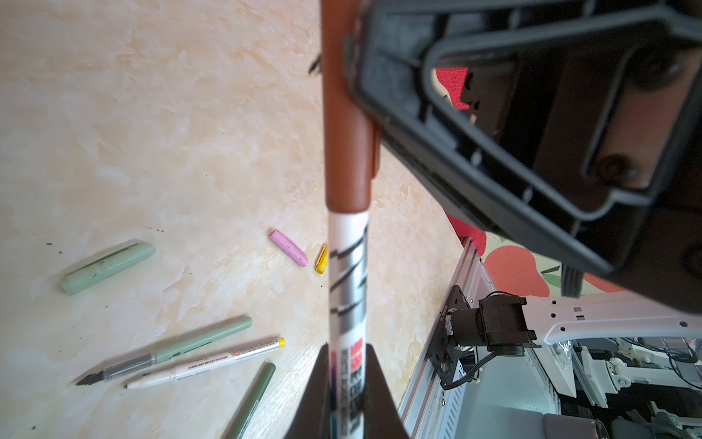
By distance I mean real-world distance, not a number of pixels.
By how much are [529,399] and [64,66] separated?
1.028m

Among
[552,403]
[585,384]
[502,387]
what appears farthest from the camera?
[585,384]

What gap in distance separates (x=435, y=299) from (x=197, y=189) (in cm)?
46.2

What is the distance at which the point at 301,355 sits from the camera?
0.285 metres

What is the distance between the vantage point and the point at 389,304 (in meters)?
0.411

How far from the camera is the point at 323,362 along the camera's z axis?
0.080 metres

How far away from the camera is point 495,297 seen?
42.0 cm

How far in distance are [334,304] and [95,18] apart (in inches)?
15.26

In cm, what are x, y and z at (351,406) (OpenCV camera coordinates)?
(0.2, 5.0, 6.9)

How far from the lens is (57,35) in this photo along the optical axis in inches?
9.08

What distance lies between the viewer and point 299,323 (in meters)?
0.295

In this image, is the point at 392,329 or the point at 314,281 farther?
the point at 392,329

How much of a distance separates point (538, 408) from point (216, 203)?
910 mm

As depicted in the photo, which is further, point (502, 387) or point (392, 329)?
point (502, 387)

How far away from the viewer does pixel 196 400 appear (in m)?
0.211

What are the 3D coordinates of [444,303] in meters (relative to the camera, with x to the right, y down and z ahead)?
(0.210, 0.177, 0.525)

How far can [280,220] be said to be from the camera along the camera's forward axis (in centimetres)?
32.6
